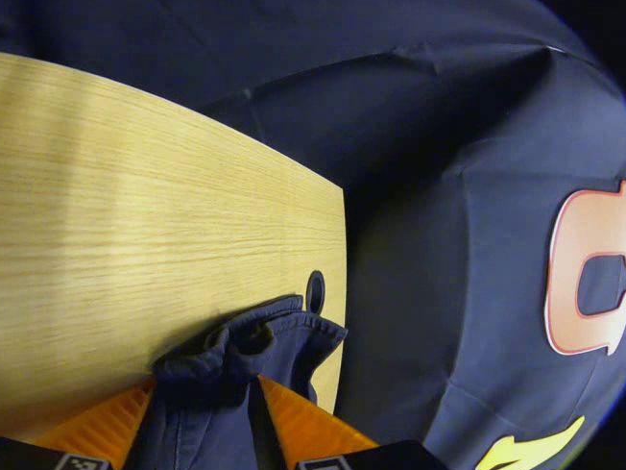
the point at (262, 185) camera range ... 0.24m
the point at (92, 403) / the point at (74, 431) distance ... 0.03m
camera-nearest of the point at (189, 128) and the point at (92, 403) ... The point at (92, 403)
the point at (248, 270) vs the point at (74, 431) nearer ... The point at (74, 431)
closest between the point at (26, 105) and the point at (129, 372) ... The point at (26, 105)
